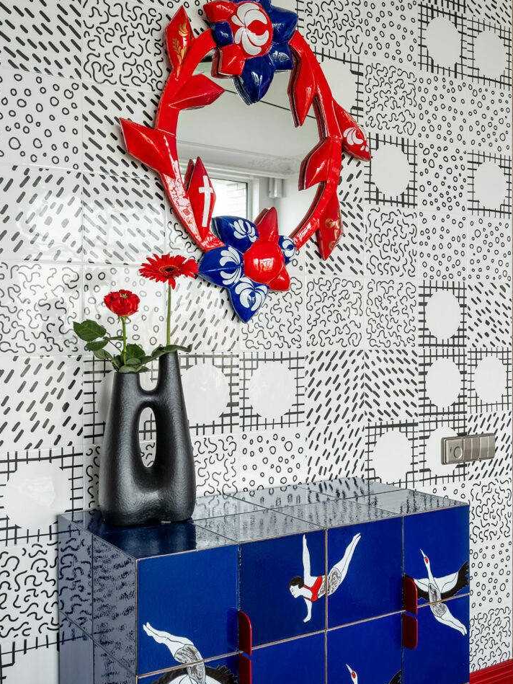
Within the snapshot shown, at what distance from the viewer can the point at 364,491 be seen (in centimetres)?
193

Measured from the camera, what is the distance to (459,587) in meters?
1.79

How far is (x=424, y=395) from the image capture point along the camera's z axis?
2291mm

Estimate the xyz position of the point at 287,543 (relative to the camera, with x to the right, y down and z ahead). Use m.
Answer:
(0.06, 0.42, 1.49)

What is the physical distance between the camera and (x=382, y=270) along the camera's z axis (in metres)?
2.18

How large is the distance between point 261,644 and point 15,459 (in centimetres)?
66

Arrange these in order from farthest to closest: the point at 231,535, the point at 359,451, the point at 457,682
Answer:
the point at 359,451 > the point at 457,682 > the point at 231,535

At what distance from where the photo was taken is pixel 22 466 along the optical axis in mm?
1596

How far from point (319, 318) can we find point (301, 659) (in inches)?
35.9

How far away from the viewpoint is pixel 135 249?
1742 millimetres

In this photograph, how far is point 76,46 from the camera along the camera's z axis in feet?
5.40

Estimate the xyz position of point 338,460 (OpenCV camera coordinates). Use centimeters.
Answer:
(24, 35, 209)

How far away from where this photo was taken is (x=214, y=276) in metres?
1.83

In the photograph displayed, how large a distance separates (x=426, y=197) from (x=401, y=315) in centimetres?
39

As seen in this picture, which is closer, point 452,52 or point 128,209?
point 128,209

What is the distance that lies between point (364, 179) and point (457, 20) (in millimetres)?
703

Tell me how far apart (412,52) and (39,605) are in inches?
74.4

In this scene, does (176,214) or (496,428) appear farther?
(496,428)

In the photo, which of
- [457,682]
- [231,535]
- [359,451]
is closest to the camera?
[231,535]

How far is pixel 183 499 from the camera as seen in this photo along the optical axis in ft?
5.07

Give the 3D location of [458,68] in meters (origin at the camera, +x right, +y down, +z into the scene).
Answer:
(0.67, -0.90, 2.37)

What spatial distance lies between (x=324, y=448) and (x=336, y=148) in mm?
852

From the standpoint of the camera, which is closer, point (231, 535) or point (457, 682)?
point (231, 535)
